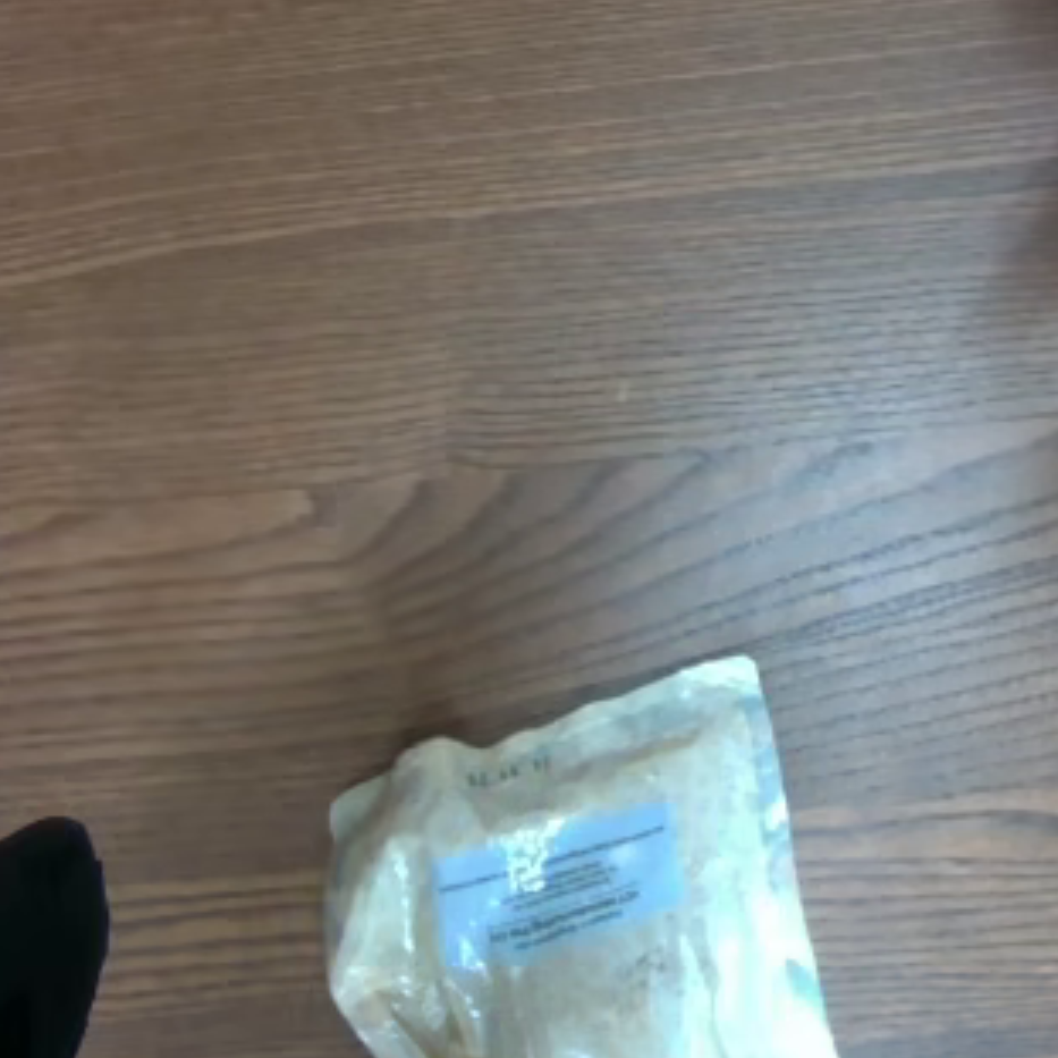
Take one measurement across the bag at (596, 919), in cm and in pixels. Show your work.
Real span ~ 14.1 cm
Opposite edges: (332, 974), (795, 878)
Span in the image = sqrt((795 - 332)**2 + (974 - 878)**2) = 473 px
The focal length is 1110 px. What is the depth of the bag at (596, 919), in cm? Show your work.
Depth = focal length * real span / span in the image = 1110 * 14.1 / 473 = 33.1 cm
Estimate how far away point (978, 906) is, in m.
0.352
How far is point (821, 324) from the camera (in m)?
0.375
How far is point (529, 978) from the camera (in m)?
0.323
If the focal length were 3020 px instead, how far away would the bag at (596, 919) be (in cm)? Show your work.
Depth = focal length * real span / span in the image = 3020 * 14.1 / 473 = 90.0 cm
